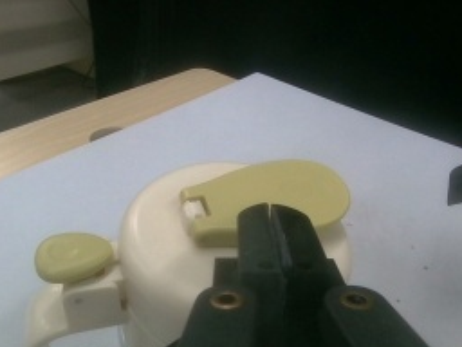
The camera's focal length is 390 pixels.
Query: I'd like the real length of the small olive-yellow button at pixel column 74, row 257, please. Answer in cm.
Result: Probably 2.2 centimetres.
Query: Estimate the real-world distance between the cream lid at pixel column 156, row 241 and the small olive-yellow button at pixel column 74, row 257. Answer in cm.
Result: That's roughly 2.3 centimetres.
